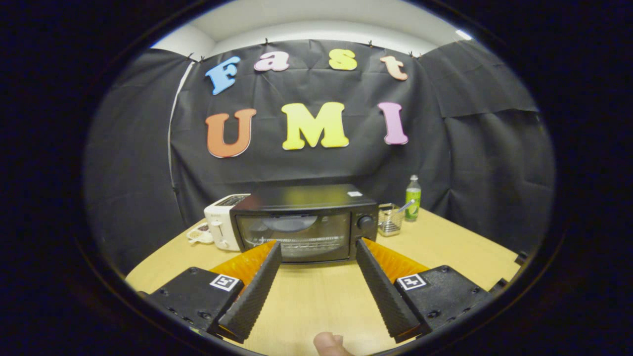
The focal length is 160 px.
| estimated 3D distance, the black toaster oven @ <302, 222> to point <209, 167> | 761 mm |
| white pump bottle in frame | nope |
| depth to the green bottle | 563 mm |
| sensor-to-point <377, 117> distance | 848 mm |
| white pop-up toaster in frame | yep |
